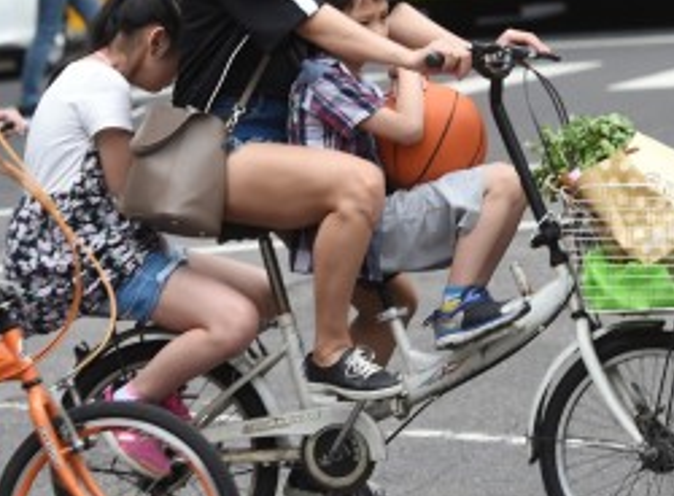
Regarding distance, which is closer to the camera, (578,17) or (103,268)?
(103,268)

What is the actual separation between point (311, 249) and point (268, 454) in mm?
447

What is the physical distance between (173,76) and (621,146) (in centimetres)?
101

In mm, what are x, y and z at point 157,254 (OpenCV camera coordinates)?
(-380, 14, 7349)

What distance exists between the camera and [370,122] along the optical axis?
7413 millimetres

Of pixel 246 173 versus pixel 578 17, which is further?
pixel 578 17

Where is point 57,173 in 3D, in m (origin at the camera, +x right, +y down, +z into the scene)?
(-0.59, -0.16, 7.39)

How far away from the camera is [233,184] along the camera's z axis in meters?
7.25

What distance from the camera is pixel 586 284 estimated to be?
7.26 meters

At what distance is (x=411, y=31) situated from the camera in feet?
25.3

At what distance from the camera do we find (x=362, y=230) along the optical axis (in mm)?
7223

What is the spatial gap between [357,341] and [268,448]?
0.44 metres

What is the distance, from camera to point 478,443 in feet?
30.2

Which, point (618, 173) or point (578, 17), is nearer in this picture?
point (618, 173)

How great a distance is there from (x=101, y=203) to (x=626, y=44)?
58.6 ft

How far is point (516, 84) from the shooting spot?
66.1 ft

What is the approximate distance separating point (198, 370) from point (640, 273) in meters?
0.94

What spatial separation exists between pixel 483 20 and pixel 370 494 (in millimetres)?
22363

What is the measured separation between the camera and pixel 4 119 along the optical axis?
6.64 meters

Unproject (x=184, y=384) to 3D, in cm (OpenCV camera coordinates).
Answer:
(-32, 28, 723)

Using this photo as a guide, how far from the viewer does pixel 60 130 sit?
739 cm
